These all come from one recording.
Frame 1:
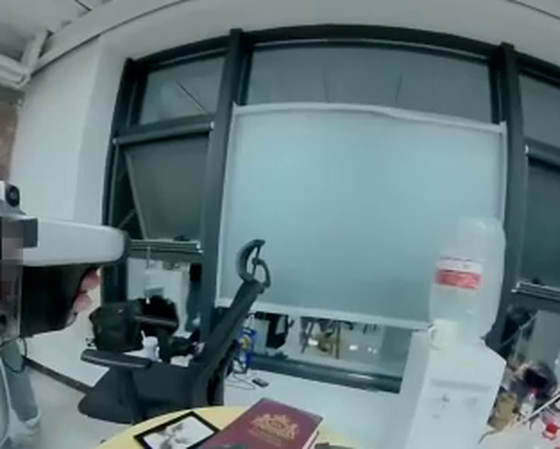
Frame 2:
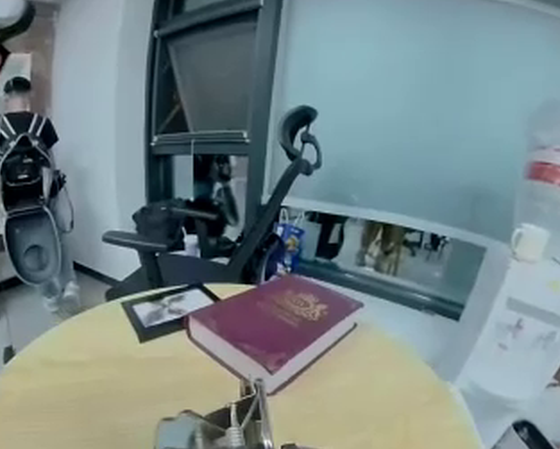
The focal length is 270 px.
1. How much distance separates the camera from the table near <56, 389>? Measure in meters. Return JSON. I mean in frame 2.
{"result_m": 0.22}
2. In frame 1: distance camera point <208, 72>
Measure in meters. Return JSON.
{"result_m": 1.99}
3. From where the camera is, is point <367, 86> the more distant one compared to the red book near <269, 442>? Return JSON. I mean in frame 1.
{"result": true}
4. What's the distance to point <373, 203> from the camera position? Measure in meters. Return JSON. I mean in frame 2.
{"result_m": 1.39}
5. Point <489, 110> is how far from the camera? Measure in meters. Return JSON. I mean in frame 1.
{"result_m": 1.49}
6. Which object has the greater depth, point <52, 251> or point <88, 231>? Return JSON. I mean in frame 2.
{"result": "point <88, 231>"}
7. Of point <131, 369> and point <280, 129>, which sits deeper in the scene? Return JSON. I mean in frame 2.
{"result": "point <280, 129>"}
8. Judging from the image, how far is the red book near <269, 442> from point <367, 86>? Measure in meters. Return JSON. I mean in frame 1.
{"result_m": 1.91}
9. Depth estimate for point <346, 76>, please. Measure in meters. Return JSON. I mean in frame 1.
{"result_m": 1.73}
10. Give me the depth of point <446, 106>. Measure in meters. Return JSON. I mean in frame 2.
{"result_m": 1.17}
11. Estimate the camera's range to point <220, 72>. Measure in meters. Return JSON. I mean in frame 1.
{"result_m": 1.96}
